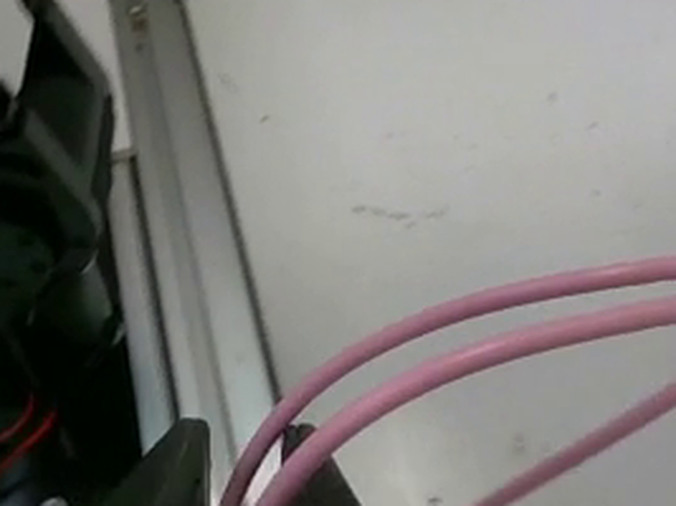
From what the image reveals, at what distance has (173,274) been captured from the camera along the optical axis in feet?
1.457

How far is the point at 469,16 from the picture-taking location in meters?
0.535

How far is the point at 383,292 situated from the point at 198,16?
0.696 feet

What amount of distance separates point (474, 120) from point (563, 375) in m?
0.146

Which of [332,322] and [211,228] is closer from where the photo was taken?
[332,322]

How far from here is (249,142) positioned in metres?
0.489

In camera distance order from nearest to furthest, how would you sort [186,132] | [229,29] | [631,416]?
[631,416] → [186,132] → [229,29]

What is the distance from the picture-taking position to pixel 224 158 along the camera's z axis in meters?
0.484

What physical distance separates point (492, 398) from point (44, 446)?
0.581 ft

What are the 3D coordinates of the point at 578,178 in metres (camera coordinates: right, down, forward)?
(0.109, -0.033, 0.462)

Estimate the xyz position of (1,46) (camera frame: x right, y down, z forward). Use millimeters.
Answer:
(-96, -59, 283)

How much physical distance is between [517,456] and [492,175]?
143mm

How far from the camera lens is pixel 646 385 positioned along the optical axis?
1.294ft

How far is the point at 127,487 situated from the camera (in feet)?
0.372

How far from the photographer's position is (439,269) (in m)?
0.435

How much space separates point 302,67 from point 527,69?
114 mm

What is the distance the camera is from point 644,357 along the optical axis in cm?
40.2

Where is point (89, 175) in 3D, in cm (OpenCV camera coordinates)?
(-7.9, -2.4, 31.4)

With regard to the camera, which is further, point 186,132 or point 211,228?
point 186,132

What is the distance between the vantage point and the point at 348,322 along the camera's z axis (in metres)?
0.420

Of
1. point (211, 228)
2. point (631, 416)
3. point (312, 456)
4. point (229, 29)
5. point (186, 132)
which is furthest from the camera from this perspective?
point (229, 29)

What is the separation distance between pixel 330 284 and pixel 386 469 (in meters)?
0.091

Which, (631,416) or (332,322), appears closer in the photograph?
(631,416)
